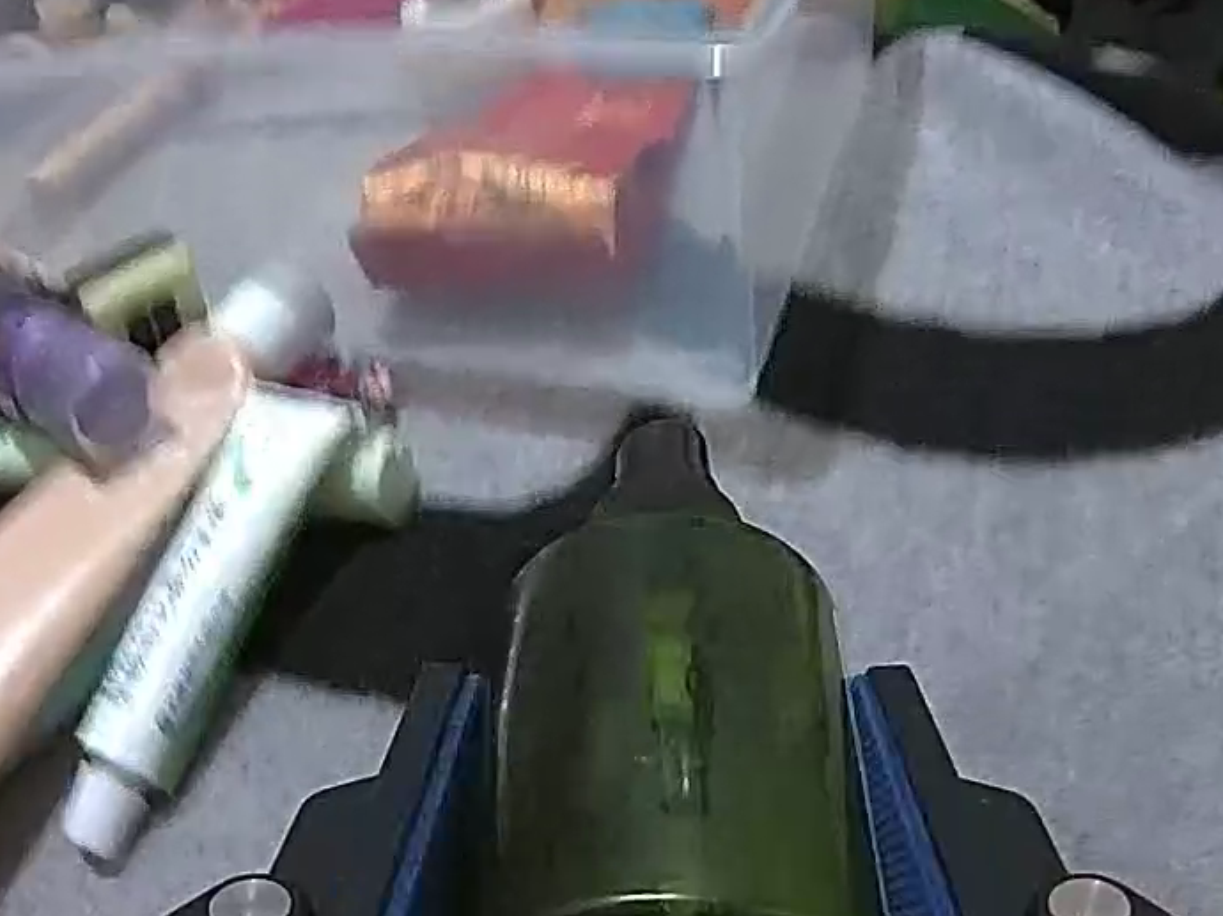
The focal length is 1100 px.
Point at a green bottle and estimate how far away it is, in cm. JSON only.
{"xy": [667, 780], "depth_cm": 9.1}
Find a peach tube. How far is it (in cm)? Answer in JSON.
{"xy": [2, 638], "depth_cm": 14.5}
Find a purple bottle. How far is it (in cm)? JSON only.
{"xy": [55, 355], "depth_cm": 17.1}
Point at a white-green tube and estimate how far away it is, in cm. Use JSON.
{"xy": [197, 585], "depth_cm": 15.4}
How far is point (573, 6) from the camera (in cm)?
31.6
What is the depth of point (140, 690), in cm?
14.4
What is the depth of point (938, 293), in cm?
21.9
